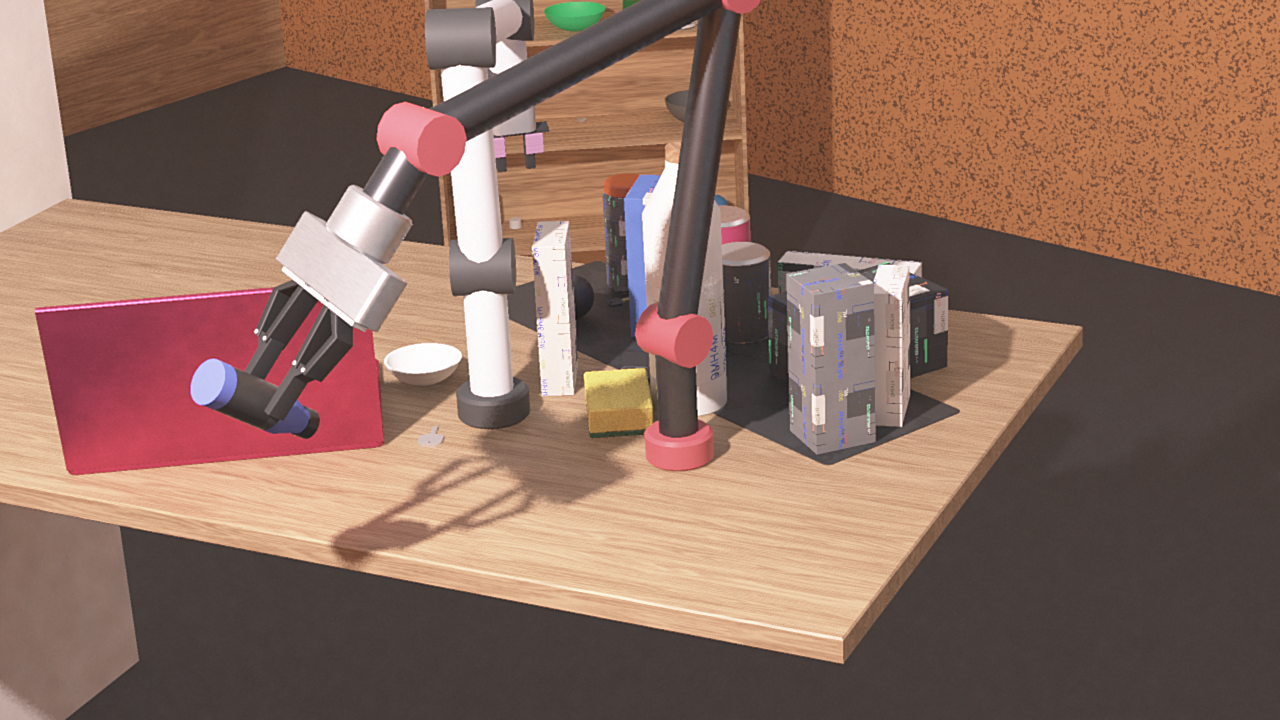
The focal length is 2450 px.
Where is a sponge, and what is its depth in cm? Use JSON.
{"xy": [618, 403], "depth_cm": 277.2}
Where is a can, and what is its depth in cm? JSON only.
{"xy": [746, 292], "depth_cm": 296.7}
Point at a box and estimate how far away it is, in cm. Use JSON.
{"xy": [555, 308], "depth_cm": 284.2}
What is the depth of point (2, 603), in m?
3.622
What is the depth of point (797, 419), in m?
2.735
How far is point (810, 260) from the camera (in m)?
3.021
